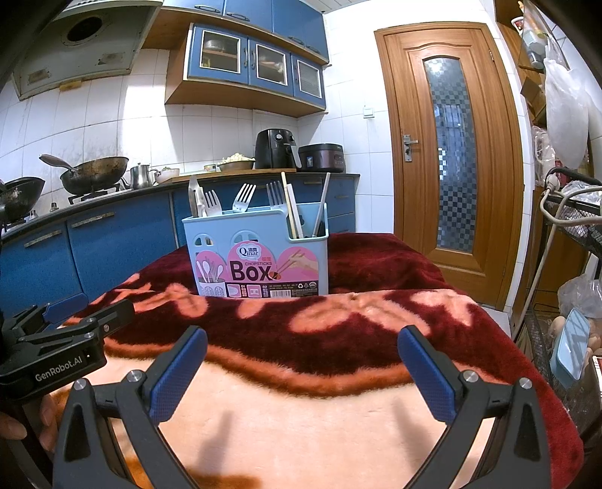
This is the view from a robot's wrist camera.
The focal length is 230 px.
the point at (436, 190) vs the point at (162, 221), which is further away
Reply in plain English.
Looks like the point at (436, 190).

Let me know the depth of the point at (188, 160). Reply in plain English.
It's about 111.0cm away.

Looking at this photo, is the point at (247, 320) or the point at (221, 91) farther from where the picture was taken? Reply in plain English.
The point at (221, 91) is more distant.

